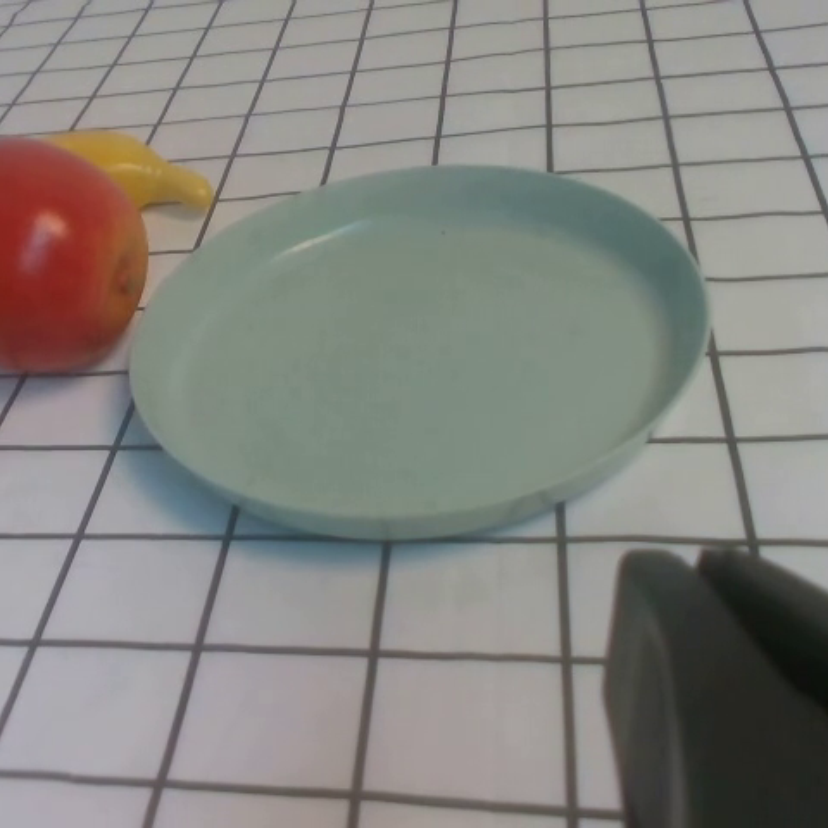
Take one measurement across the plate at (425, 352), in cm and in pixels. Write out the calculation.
Physical span ≈ 18.9 cm
Opposite edges: (132, 389), (708, 317)
Span in the image = √((708 - 132)² + (389 - 317)²) = 580 px
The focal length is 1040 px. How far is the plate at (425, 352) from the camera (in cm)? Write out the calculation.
Distance from the camera = focal length · physical span / span in the image = 1040 · 18.9 / 580 = 33.9 cm
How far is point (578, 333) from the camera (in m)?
0.36
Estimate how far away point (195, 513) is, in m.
0.33
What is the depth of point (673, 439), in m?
0.31
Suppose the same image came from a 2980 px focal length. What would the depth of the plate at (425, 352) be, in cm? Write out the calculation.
Distance from the camera = focal length · physical span / span in the image = 2980 · 18.9 / 580 = 97.1 cm
